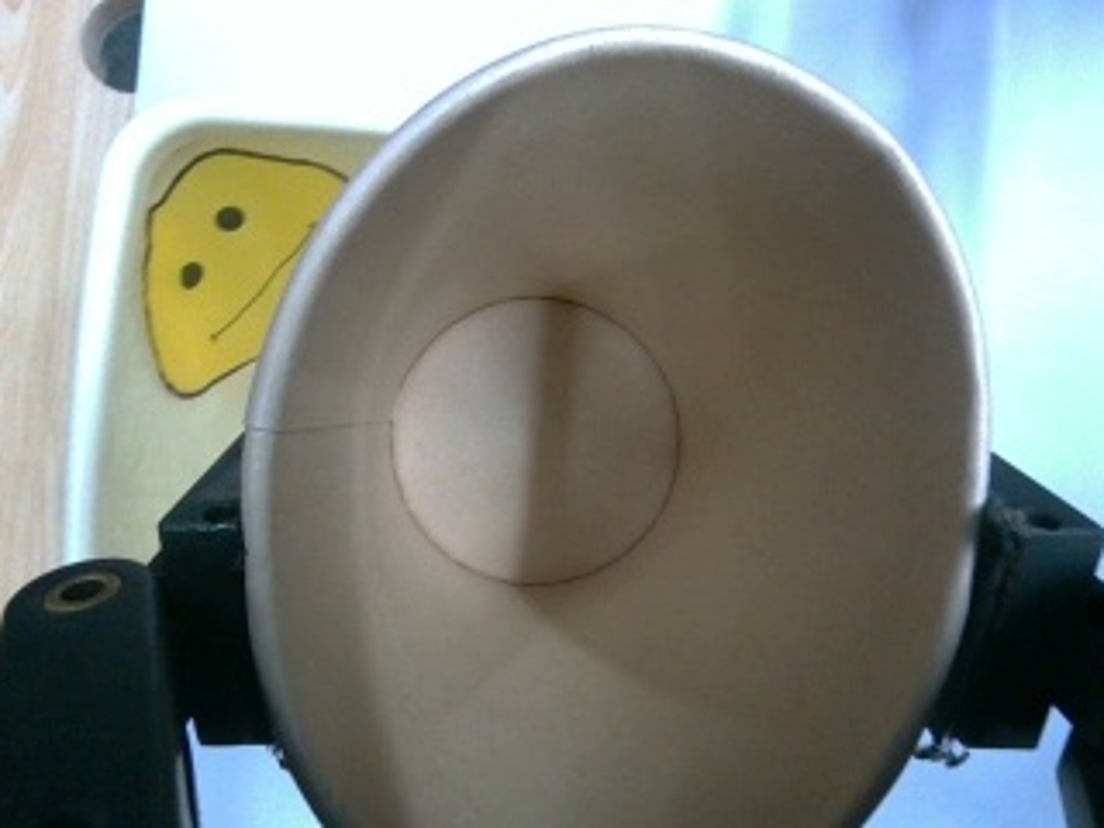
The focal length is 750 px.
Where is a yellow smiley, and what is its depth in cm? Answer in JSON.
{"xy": [219, 263], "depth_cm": 22.7}
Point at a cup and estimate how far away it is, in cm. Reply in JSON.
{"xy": [602, 429], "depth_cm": 12.2}
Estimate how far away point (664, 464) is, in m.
0.122
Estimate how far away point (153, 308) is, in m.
0.211
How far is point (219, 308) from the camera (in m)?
0.235
